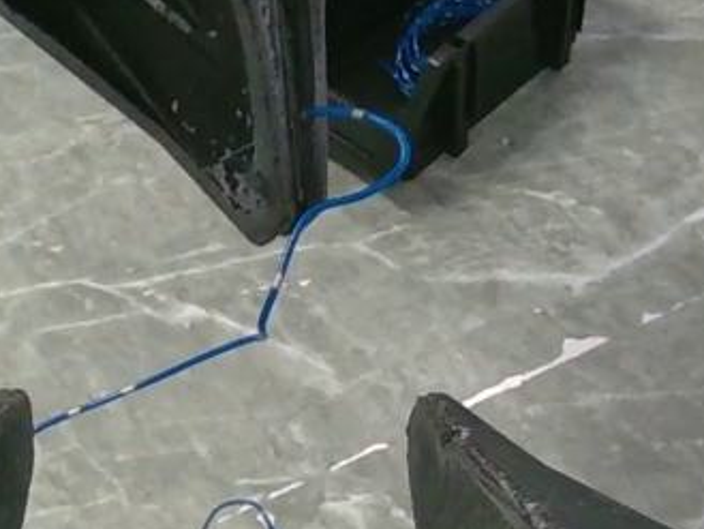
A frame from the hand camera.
The z-distance from the camera to point x=114, y=144 is 557 millimetres.
The 3D distance between point x=557, y=455 and point x=219, y=11 comes to 299 millimetres.
The camera is separated from point x=568, y=502 by 96 millimetres.
From the lens, point x=572, y=88 is about 549 millimetres away.
